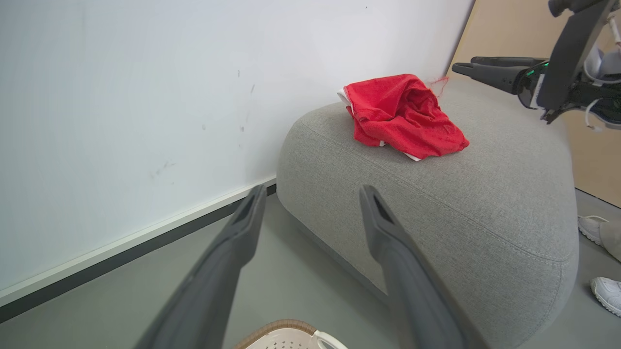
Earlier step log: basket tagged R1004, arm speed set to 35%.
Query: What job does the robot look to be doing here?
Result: Probably picking up laundry
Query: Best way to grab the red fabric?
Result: Pinch a raised fold, lift gently
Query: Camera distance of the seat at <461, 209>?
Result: 33.7 centimeters
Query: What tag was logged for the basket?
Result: The basket was tagged R1004.
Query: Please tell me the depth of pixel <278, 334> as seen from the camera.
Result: 35.0 centimeters
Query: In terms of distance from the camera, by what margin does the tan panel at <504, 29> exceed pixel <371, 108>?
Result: 69.3 centimeters
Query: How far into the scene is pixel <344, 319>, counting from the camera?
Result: 49.9 centimeters
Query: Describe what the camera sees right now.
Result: A crumpled red cloth sits on a rounded grey upholstered seat next to a white wall. Two dark gripper fingers are in the foreground, and another dark gripper comes in from the upper right. The rim of a light perforated basket shows at the bottom, and light-coloured shoes are at the right edge.
